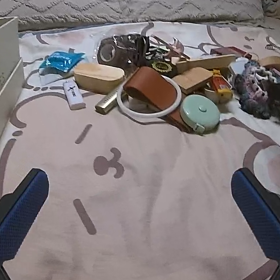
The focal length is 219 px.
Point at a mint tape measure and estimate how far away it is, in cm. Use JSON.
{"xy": [199, 113], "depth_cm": 24.6}
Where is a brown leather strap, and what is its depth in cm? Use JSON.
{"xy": [150, 86], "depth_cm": 27.1}
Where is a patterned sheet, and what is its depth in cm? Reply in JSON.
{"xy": [140, 219], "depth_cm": 15.3}
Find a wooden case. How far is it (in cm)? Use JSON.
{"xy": [98, 76], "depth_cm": 31.4}
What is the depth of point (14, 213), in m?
0.070
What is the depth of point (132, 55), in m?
0.330
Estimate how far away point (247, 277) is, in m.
0.103
